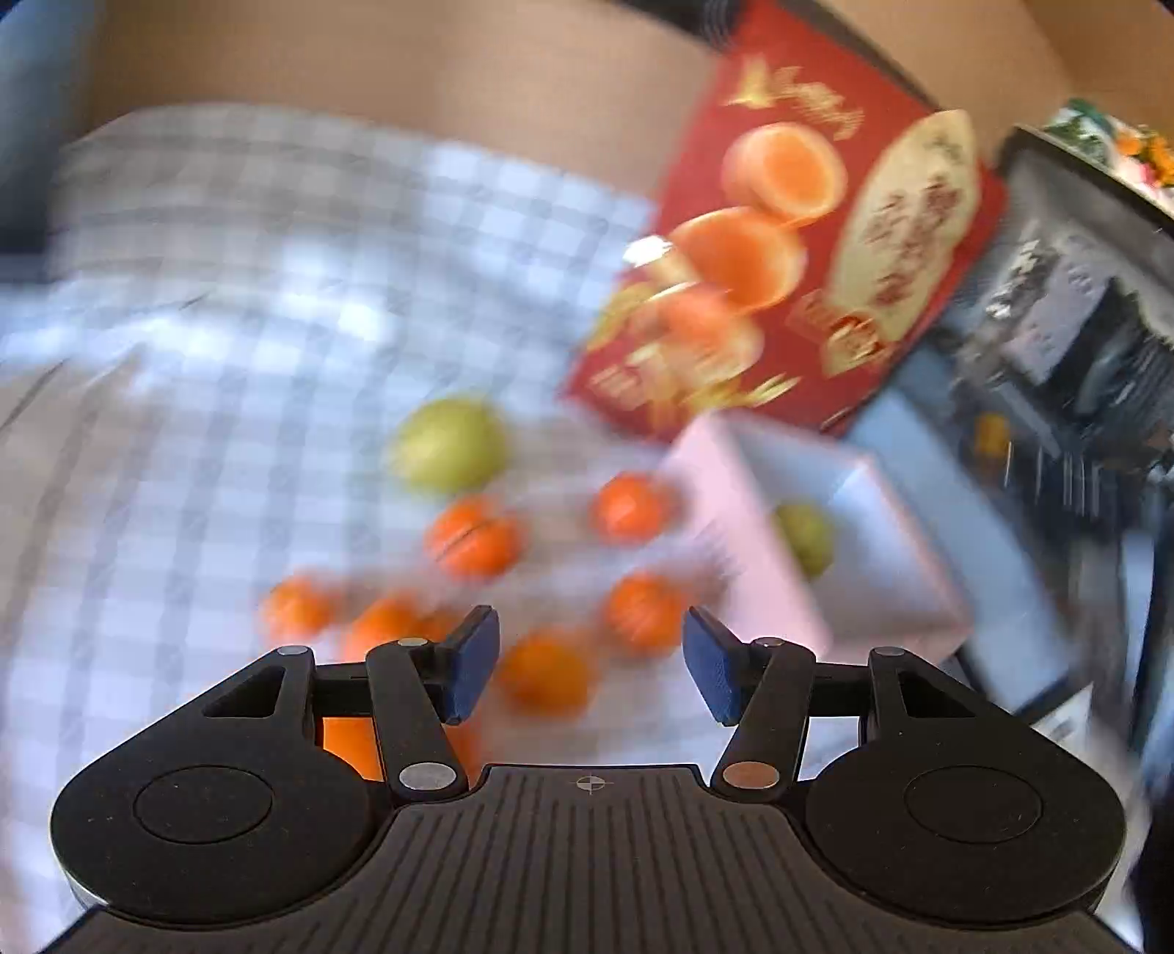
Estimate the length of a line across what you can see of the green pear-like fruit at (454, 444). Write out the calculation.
Real size ≈ 6.7 cm
Edges: (389, 456), (507, 436)
Size in pixels = √((507 - 389)² + (456 - 436)²) = 120 px
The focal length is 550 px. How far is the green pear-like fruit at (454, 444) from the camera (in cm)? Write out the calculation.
Distance = focal length · real size / size in pixels = 550 · 6.7 / 120 = 30.7 cm
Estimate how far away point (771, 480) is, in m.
0.447
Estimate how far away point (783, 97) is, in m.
0.279
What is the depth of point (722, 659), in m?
0.107
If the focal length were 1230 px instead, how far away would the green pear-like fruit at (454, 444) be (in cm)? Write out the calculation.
Distance = focal length · real size / size in pixels = 1230 · 6.7 / 120 = 68.7 cm
